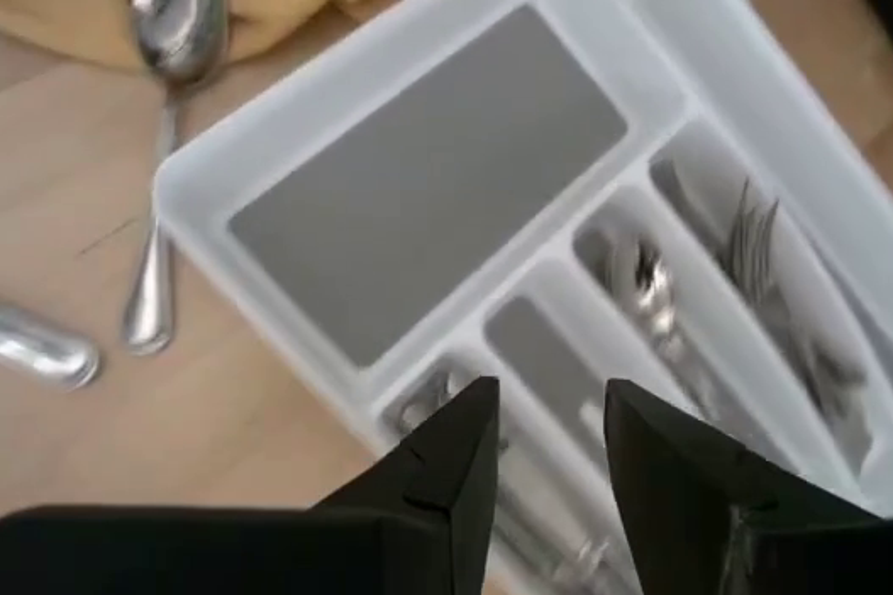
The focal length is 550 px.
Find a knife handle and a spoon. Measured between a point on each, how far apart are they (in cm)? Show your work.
Knife handle: pixel (16, 341), depth ≈ 22.5 cm
Spoon: pixel (149, 304), depth ≈ 24.1 cm
Difference in the image plane ≈ 4.8 cm
Depth difference = 24.1 − 22.5 = 1.6 cm
Straight-line distance = √(difference in the image plane² + depth difference²) = √(4.8² + 1.6²) = 5.1 cm
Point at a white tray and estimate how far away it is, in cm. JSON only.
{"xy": [263, 126], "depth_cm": 22.8}
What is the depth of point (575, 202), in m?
0.292
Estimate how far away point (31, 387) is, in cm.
22.6
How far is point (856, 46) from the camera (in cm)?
39.3
